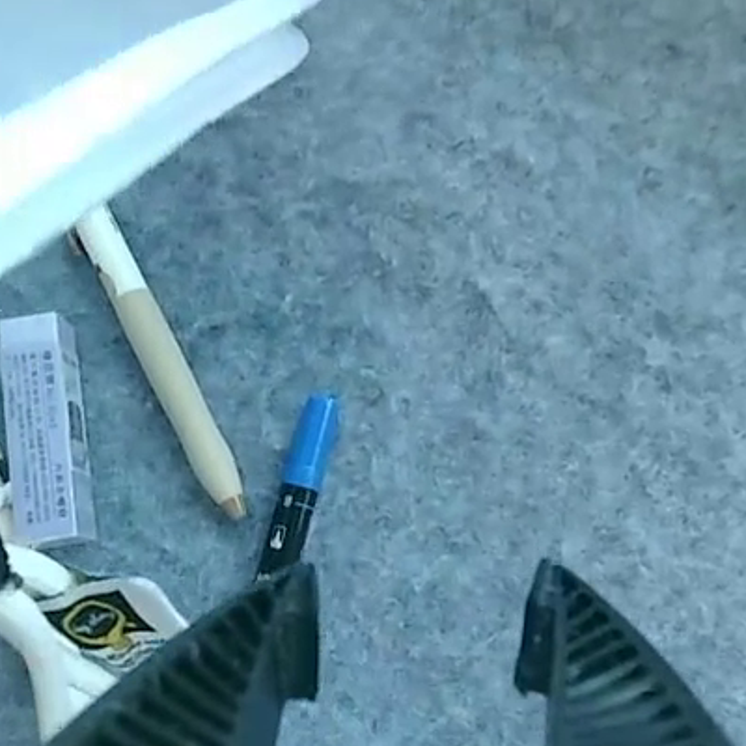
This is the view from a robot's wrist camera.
Question: which direction does the blue pen at x=312, y=444 need to be dragged to reach the small white box at x=38, y=355, right or left?
Answer: left

Question: State whether the blue pen at x=312, y=444 lies to the right or left of the long cream pen at x=142, y=319 as seen in the image.
Answer: right

Question: The long cream pen at x=142, y=319 remains still. In the picture, must the blue pen at x=312, y=444 travel down or up to get to it?
Answer: up

